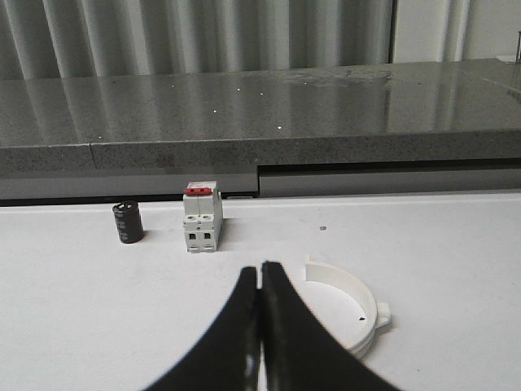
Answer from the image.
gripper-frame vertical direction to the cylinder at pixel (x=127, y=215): Down.
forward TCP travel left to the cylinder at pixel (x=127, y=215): 13.5in.
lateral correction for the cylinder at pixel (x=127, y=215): Left.
